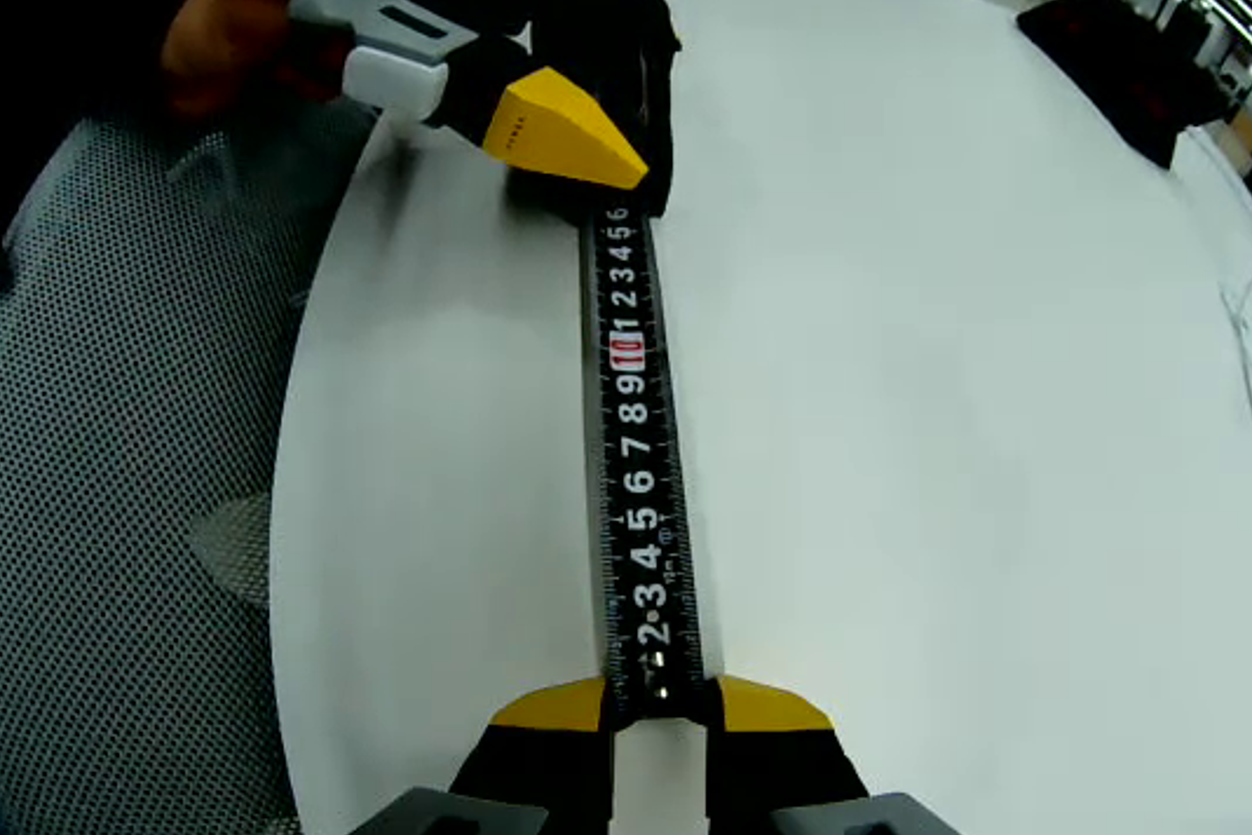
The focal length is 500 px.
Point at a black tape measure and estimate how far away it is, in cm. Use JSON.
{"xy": [652, 655], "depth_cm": 10.9}
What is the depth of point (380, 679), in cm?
12.6
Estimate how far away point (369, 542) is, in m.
0.14
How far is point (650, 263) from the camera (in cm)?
15.2
